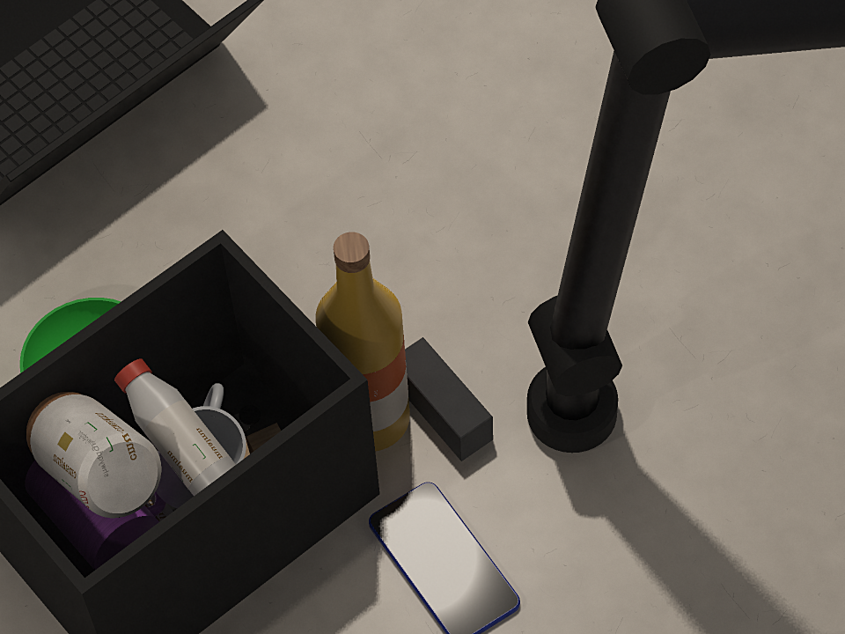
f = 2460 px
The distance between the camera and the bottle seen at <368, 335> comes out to 212 centimeters.
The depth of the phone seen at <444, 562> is 223 centimeters.
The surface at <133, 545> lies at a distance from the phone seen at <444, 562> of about 34 centimeters.
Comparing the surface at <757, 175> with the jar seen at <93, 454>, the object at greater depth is the surface at <757, 175>.
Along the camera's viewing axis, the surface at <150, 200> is 244 centimeters out.
